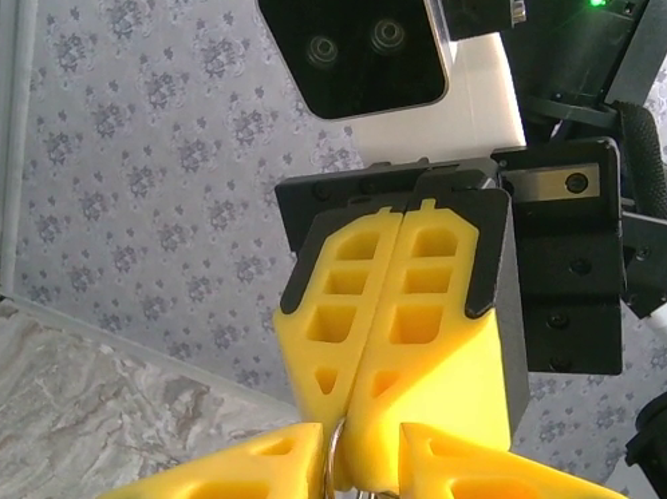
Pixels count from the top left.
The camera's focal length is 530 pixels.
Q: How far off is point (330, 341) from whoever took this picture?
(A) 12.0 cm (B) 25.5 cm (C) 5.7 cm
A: A
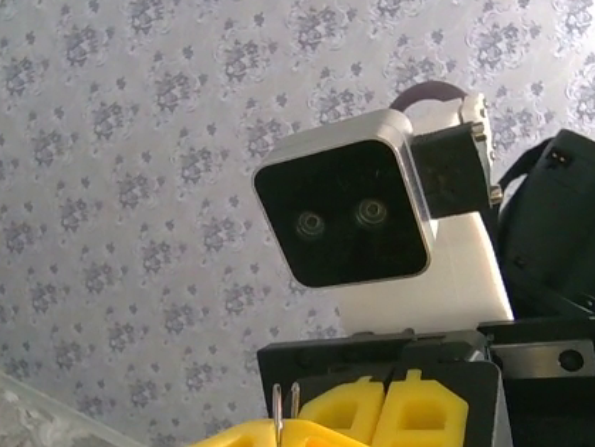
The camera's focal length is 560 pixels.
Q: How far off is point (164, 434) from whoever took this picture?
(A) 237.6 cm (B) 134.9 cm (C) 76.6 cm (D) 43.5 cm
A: C
